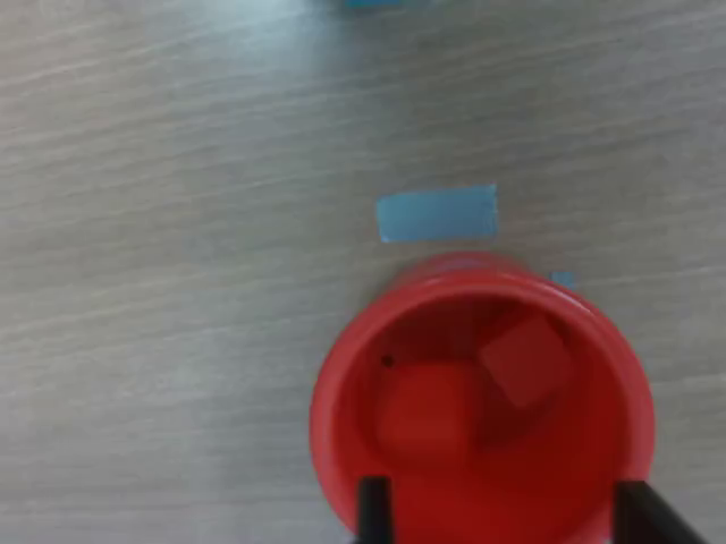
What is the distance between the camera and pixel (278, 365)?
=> approx. 27.6 cm
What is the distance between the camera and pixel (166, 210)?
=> approx. 26.6 cm
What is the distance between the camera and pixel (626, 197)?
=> approx. 24.8 cm
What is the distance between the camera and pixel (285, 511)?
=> approx. 29.1 cm
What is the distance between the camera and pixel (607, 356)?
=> approx. 18.5 cm
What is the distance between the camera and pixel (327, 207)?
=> approx. 26.0 cm
